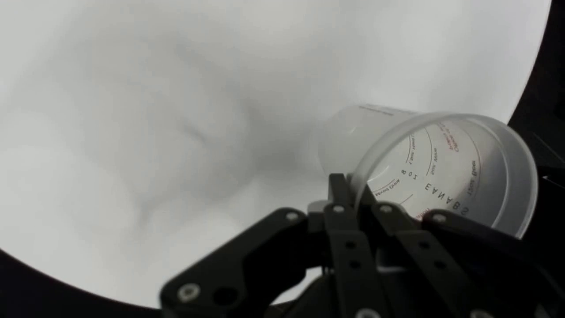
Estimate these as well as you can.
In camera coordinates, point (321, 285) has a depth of 0.090 m.
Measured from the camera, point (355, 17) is 0.265 m away.
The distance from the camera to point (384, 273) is 0.095 m.
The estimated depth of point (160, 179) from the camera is 0.311 m.
